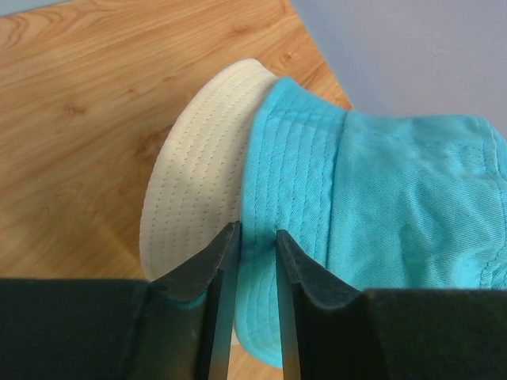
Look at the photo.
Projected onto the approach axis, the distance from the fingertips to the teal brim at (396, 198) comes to 1 centimetre.
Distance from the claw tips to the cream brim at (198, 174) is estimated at 4 centimetres.
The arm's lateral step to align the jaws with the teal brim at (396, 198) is 6 centimetres to the right.
